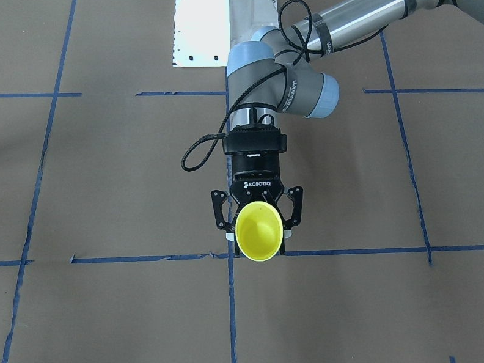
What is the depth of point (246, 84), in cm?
63.7
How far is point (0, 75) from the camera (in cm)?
98.7
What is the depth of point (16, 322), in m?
0.766
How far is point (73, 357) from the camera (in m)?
0.748
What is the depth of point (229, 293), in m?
0.806
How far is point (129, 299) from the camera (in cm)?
79.0
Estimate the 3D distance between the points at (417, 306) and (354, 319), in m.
0.128
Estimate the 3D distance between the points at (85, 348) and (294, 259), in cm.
41.6
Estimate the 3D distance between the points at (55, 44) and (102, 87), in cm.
18.1
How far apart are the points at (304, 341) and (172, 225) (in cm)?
34.3
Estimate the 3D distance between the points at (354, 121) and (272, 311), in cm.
47.7
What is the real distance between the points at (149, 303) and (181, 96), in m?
0.482
